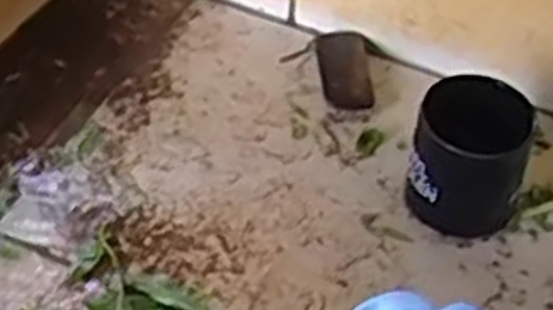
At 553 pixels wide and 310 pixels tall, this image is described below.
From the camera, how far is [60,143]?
2.504ft

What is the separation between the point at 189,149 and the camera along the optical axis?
77.2 cm

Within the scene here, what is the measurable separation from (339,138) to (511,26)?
0.159m

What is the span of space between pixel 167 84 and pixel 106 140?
3.07 inches

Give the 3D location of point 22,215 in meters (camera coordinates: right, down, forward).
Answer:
(-0.177, 0.042, 0.712)

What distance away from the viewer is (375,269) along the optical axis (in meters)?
0.699

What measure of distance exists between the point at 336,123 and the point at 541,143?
0.162m

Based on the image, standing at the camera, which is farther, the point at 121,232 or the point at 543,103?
the point at 543,103

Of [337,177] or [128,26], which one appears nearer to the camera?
[337,177]

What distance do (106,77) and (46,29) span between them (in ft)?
0.247

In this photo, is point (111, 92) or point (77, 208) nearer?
point (77, 208)

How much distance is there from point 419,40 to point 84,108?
0.276m

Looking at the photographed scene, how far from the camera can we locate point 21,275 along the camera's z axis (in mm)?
679

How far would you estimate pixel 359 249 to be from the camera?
70.8cm

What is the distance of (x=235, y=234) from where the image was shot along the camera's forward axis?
2.348 feet

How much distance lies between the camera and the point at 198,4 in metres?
0.879

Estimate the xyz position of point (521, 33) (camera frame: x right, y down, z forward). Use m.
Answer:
(0.190, -0.094, 0.773)

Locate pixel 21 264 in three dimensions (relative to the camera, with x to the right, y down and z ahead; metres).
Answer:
(-0.171, 0.074, 0.684)

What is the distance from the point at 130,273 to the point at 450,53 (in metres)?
0.319

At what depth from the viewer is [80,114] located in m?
0.793

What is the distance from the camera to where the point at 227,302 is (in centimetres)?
67.7
